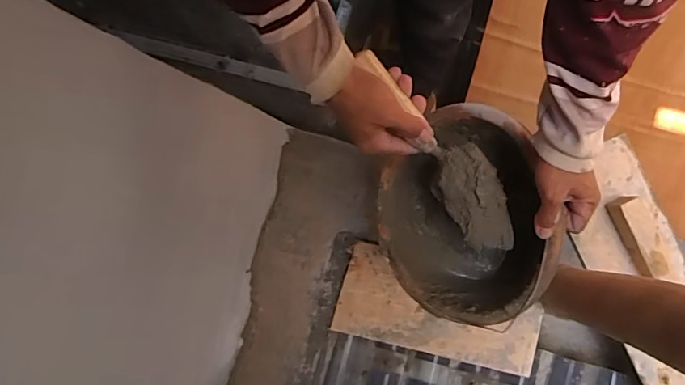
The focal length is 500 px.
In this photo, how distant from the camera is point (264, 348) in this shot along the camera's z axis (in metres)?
0.792

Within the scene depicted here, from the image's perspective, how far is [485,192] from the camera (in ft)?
1.773

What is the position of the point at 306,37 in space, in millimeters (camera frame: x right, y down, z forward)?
(-30, -140, 457)

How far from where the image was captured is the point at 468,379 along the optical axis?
2.670 feet

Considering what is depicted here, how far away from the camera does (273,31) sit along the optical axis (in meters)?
0.449

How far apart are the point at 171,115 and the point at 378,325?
1.520ft

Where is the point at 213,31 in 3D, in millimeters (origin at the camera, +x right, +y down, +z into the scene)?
(-316, -410, 1323)

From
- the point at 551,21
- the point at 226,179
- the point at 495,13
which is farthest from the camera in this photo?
the point at 495,13

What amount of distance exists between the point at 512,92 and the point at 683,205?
1.500 ft

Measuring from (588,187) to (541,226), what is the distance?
6.6 cm

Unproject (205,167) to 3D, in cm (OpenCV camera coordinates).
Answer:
(-14.8, -3.0, 59.5)

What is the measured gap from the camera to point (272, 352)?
31.11 inches

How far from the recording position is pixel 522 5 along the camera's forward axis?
34.97 inches

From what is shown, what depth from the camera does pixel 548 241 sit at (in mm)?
519

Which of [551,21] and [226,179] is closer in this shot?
[551,21]

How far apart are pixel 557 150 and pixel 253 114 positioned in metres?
0.394

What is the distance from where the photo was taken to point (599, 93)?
0.414m

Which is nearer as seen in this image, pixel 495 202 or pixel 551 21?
pixel 551 21

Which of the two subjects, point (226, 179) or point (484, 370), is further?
point (484, 370)

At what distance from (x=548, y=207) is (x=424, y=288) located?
207 mm

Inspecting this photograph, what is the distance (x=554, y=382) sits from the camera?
78.1 centimetres

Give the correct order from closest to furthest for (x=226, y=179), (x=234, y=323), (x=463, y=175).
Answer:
(x=463, y=175) < (x=226, y=179) < (x=234, y=323)

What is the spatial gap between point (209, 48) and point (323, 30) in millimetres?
921
